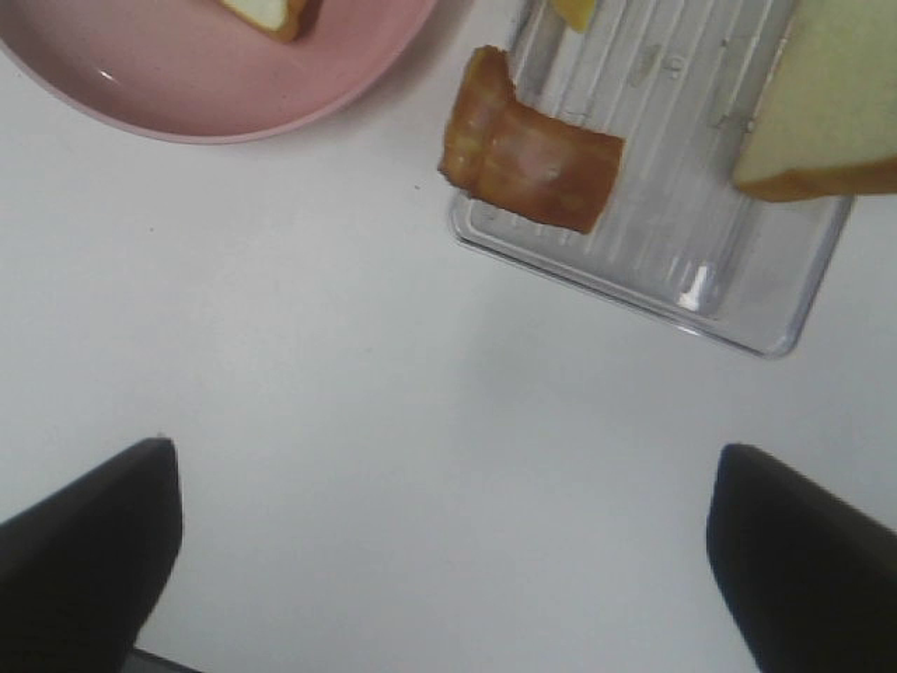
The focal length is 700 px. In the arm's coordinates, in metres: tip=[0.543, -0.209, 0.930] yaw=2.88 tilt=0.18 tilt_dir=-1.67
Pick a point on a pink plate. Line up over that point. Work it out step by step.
Pink plate: pixel (160, 69)
Spot straight below the gripper: (452, 304)
Error right in the image ≈ -0.122 m
Error up in the image ≈ 0.096 m
Image right, in the arm's axes = (cos(yaw), sin(yaw)) = (cos(2.88), sin(2.88)) = (-0.966, 0.259)
Image up, in the arm's axes = (-sin(yaw), cos(yaw)) = (-0.259, -0.966)
Move = error right * image right + error up * image up = -0.122 * (-0.966, 0.259) + 0.096 * (-0.259, -0.966) = (0.093, -0.124) m
Goal = tip + move = (0.543, -0.209) + (0.093, -0.124) = (0.636, -0.333) m
Length of the move = sqrt(0.093^2 + (-0.124)^2) = 0.155 m
Lined up before the move (within 0.02 m)? 0.155 >= 0.02, so no
